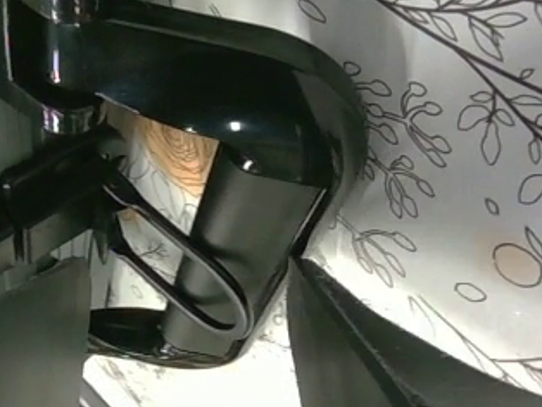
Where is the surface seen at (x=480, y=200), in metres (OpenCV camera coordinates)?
(0.036, 0.000, 0.123)

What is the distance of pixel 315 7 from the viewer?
12.6 cm

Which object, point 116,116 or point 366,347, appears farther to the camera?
point 116,116

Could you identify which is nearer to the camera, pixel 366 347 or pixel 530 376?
pixel 366 347

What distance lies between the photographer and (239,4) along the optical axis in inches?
5.51

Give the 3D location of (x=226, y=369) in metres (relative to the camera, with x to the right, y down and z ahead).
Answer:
(-0.016, 0.058, 0.238)

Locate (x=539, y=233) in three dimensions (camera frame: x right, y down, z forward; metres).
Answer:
(0.044, 0.005, 0.118)

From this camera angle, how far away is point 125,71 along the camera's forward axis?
0.11 meters

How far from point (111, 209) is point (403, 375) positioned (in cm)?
9.7

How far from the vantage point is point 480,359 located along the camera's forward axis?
0.14m

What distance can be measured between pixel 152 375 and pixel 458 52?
22.9cm

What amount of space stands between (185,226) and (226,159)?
0.08 meters

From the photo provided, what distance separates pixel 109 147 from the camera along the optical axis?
16.3cm

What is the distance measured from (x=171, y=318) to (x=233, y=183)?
68 millimetres

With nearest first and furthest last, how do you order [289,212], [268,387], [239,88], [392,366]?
[392,366]
[239,88]
[289,212]
[268,387]

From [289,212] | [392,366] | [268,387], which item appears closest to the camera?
[392,366]

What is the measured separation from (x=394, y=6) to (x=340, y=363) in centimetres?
5.9

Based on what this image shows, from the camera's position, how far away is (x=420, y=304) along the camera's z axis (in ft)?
0.48

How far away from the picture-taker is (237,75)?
0.11 meters

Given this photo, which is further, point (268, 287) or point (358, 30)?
point (268, 287)

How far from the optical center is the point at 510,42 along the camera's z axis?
0.10m

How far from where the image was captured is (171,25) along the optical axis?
106mm

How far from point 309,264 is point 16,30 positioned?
0.07 meters
